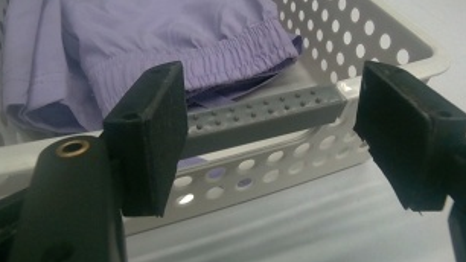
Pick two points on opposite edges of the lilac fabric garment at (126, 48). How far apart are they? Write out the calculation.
Actual size ≈ 16.7 cm
Edge pixels: (6, 38), (291, 63)
Size in pixels = √((291 - 6)² + (63 - 38)²) = 286 px
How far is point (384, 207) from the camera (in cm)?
18.8
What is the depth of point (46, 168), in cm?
6.7
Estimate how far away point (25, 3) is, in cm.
19.0
